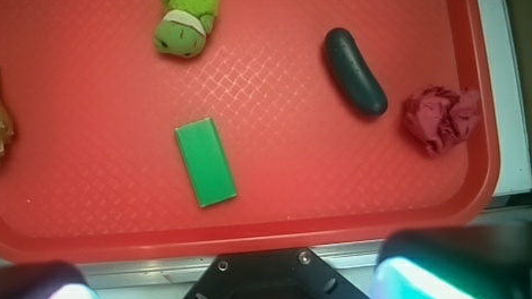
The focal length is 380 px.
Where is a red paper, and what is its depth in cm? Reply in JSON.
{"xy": [439, 117], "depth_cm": 27.0}
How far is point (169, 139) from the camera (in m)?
0.298
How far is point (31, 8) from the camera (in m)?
0.303
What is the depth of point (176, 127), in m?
0.298
